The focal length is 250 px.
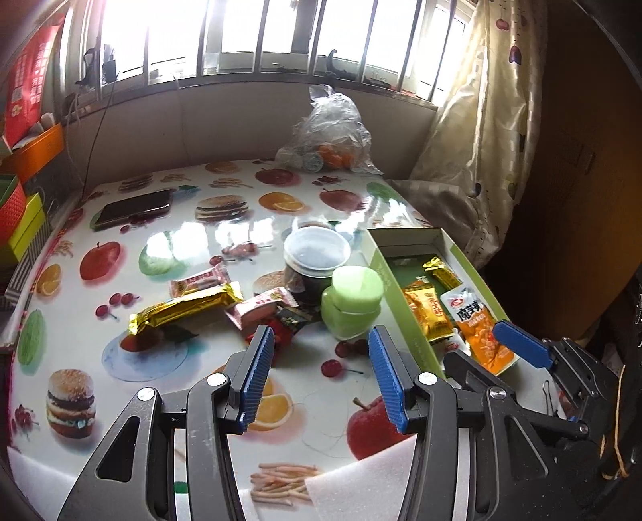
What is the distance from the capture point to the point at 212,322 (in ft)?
0.793

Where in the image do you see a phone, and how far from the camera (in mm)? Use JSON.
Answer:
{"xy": [135, 209], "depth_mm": 348}

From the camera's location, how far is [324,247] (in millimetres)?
260

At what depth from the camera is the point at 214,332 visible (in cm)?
23.4

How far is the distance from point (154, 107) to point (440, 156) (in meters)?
0.841

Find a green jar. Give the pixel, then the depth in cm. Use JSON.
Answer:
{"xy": [353, 305], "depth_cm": 21.4}

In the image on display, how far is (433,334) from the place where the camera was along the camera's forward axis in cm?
23.3

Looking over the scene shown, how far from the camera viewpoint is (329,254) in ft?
0.835

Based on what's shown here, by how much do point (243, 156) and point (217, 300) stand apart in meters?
0.463

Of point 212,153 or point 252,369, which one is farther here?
point 212,153

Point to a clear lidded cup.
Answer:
(317,257)

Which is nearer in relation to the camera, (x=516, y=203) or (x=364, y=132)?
(x=364, y=132)

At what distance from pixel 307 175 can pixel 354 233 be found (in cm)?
21.9

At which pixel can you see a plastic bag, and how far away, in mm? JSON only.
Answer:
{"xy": [333, 132], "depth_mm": 470}

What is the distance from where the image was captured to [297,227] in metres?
0.376

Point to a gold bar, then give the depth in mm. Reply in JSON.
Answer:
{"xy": [185, 307], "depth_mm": 228}

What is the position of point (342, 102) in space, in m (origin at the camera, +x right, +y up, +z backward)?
(0.048, 0.344, -0.425)

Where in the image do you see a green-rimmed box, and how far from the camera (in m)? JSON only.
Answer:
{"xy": [478, 277], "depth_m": 0.304}

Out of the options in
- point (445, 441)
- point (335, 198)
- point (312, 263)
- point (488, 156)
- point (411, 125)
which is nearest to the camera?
point (445, 441)

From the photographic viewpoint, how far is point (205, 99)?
17.21 inches

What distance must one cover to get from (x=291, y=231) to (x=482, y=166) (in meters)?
0.586

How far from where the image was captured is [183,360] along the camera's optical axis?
0.674 ft

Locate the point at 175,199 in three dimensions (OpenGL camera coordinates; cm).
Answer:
(-27.1, 13.2, -39.6)
